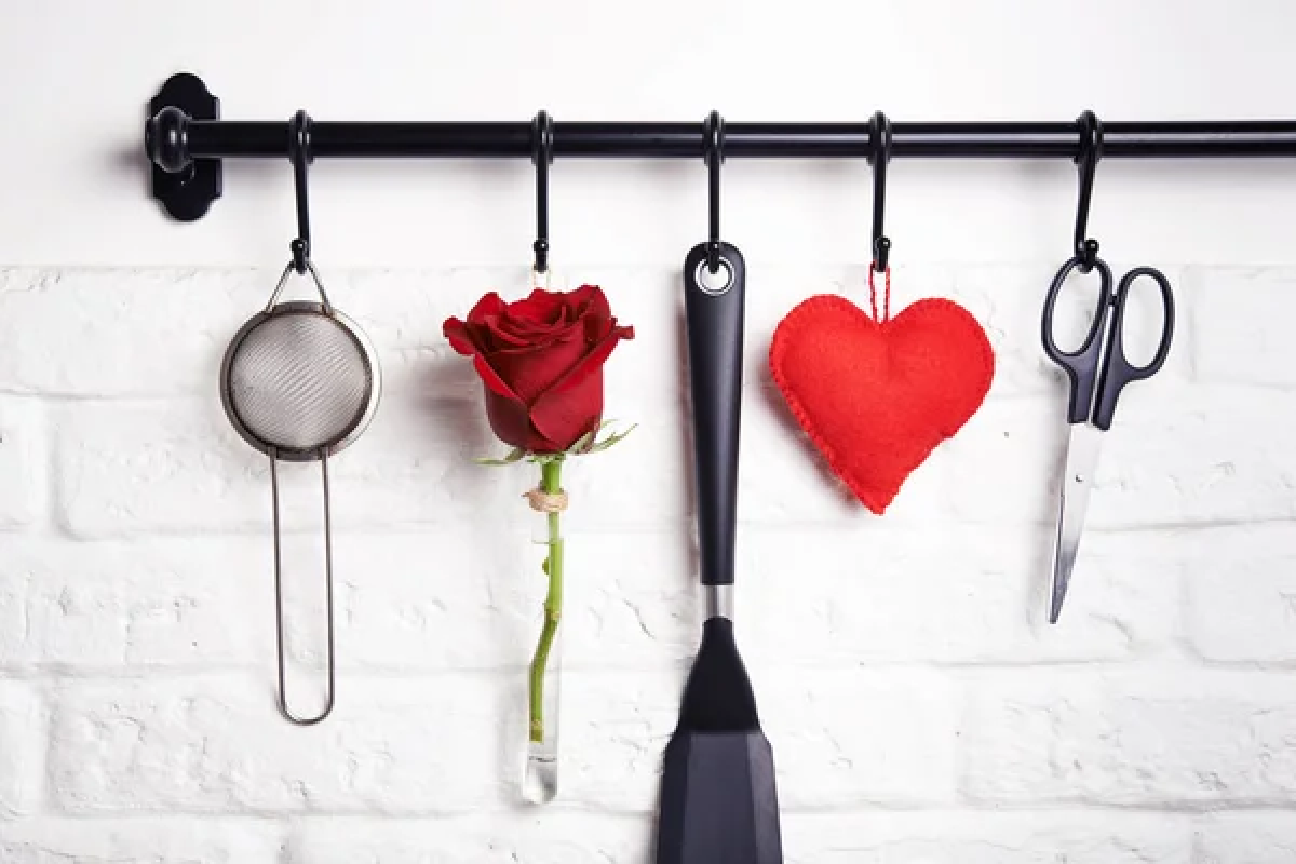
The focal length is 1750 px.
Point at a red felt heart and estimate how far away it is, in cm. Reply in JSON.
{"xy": [880, 385], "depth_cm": 68.1}
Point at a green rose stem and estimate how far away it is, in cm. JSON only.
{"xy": [549, 599], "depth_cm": 68.5}
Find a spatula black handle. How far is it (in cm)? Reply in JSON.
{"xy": [716, 400], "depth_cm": 67.8}
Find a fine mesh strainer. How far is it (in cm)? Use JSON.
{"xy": [299, 411], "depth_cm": 68.0}
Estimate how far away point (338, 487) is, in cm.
70.7
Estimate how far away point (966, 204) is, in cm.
71.0
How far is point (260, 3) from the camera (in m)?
0.697
